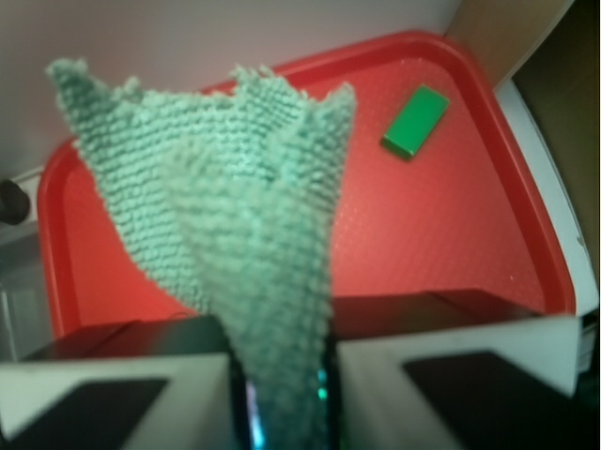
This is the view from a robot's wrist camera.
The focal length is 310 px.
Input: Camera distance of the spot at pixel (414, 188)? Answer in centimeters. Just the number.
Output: 25.7
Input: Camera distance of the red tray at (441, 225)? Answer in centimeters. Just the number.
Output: 25.0
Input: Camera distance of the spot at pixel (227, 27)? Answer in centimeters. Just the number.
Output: 22.8
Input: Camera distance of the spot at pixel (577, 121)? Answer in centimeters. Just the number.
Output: 21.9
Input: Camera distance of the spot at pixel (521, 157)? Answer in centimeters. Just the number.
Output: 23.5
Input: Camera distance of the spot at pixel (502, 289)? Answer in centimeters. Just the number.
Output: 23.7
